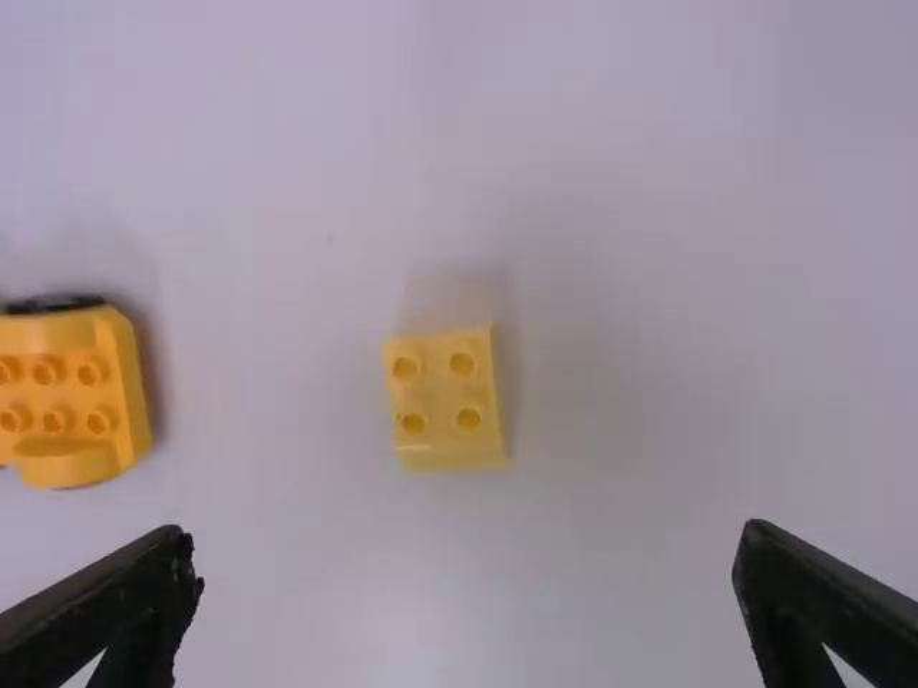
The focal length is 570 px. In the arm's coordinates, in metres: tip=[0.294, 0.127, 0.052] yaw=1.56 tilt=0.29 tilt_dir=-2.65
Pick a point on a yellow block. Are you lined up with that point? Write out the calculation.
Yellow block: pixel (448, 400)
Going straight down, the gripper lands at: (499, 427)
Error right in the picture ≈ -0.014 m
Error up in the picture ≈ 0.008 m
Picture right, in the arm's axes = (cos(yaw), sin(yaw)) = (cos(1.56), sin(1.56)) = (0.011, 1.000)
Picture up, in the arm's axes = (-sin(yaw), cos(yaw)) = (-1.000, 0.011)
Move = error right · picture right + error up · picture up = -0.014 · (0.011, 1.000) + 0.008 · (-1.000, 0.011) = (-0.008, -0.014) m
New position = tip + move = (0.294, 0.127) + (-0.008, -0.014) = (0.286, 0.113) m
Length of the move = √((-0.008)² + (-0.014)²) = 0.016 m
Lined up (within 0.02 m)? 0.016 < 0.02, so yes
